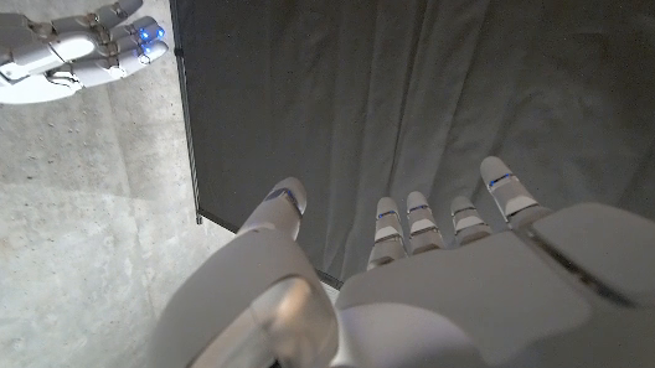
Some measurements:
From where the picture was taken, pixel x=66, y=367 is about 1.032 m away.
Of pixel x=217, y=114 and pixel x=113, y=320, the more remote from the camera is pixel x=113, y=320.
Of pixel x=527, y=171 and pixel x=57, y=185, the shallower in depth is pixel x=527, y=171.
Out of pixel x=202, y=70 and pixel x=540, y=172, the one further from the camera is pixel x=202, y=70.
